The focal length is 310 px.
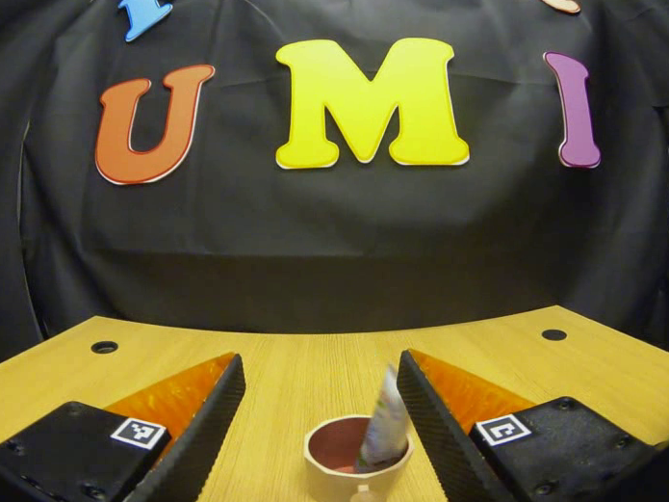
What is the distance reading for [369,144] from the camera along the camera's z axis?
0.499 metres

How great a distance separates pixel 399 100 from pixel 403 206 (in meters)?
0.222

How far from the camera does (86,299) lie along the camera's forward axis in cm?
53.0

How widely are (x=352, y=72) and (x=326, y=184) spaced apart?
251 millimetres

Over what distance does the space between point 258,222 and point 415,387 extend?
44.6 centimetres

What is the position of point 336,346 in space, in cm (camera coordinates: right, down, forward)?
(0.4, 18.3, 49.6)

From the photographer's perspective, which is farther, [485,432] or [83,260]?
[83,260]

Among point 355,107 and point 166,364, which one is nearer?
point 166,364

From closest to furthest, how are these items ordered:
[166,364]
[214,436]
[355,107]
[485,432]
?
1. [485,432]
2. [214,436]
3. [166,364]
4. [355,107]

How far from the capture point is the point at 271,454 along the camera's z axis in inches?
9.28

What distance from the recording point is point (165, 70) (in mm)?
472

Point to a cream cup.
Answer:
[355,469]

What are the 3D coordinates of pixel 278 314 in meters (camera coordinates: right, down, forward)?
(-0.101, 0.133, 0.547)

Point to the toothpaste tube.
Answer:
(384, 427)

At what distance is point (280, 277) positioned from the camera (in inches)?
20.94

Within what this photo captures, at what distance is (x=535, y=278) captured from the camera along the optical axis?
0.551 meters

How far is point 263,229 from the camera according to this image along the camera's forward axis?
51.7 centimetres

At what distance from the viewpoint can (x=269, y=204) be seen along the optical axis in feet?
1.682

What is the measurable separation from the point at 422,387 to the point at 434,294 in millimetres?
458
